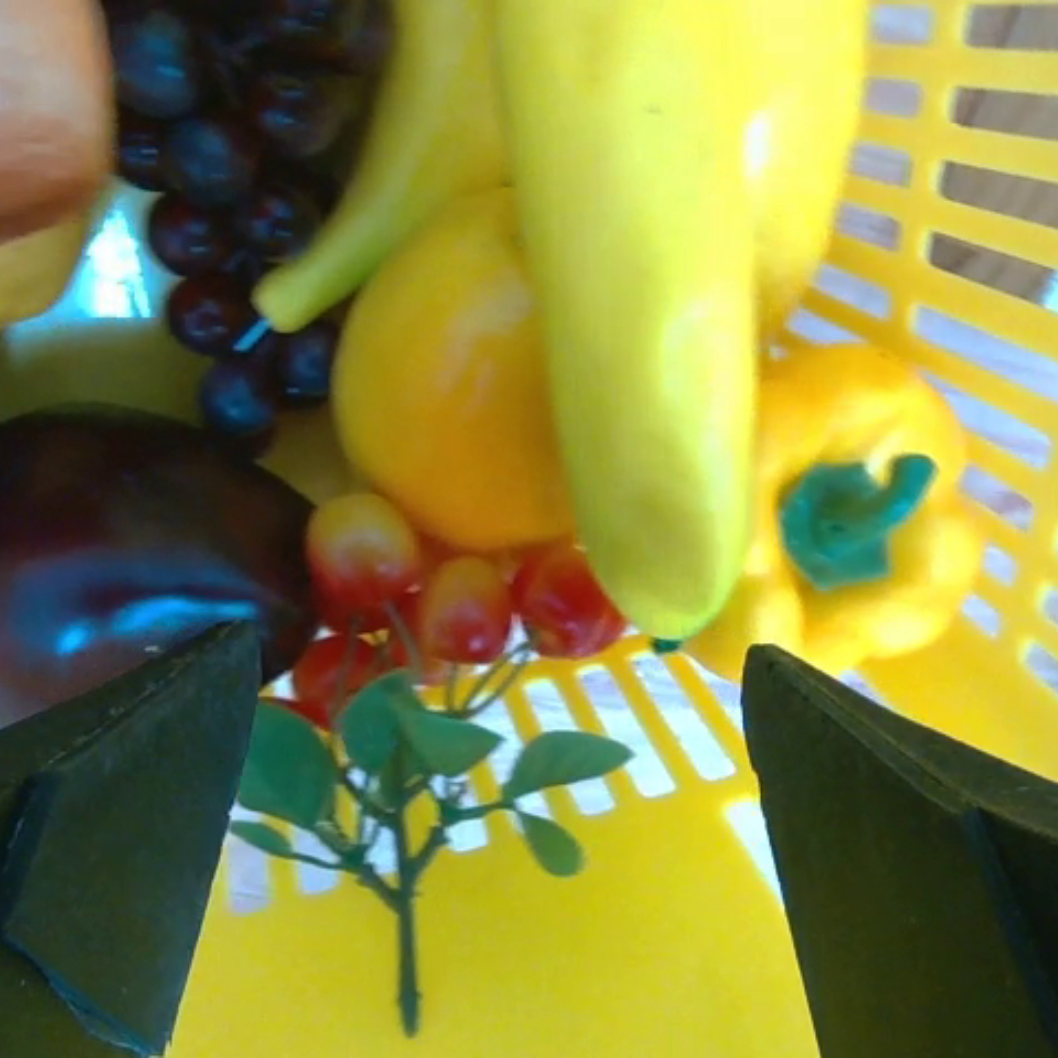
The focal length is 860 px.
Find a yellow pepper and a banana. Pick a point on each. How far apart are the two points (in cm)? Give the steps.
Yellow pepper: pixel (862, 519), depth ≈ 17.4 cm
Banana: pixel (631, 309), depth ≈ 13.1 cm
Offset in the image plane ≈ 6.2 cm
Depth offset = 17.4 - 13.1 = 4.3 cm
Total distance = sqrt(offset in the image plane^2 + depth offset^2) = sqrt(6.2^2 + 4.3^2) = 7.5 cm
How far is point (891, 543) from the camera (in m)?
0.18
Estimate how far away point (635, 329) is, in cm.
13.2
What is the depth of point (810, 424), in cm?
17.3
